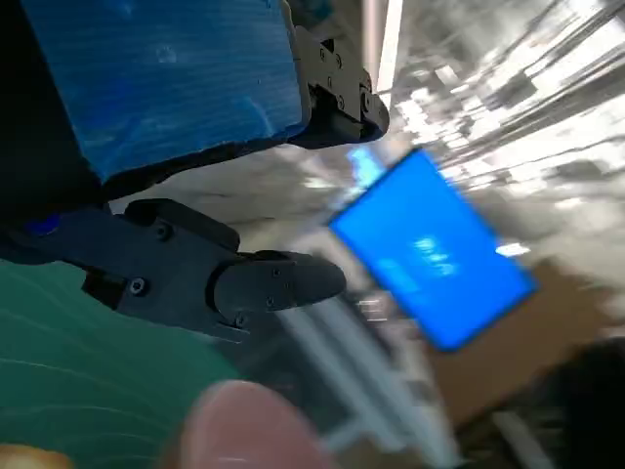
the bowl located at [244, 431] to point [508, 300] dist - 106.4 cm.
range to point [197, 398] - 41.6 cm.
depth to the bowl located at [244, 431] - 33.3 cm.
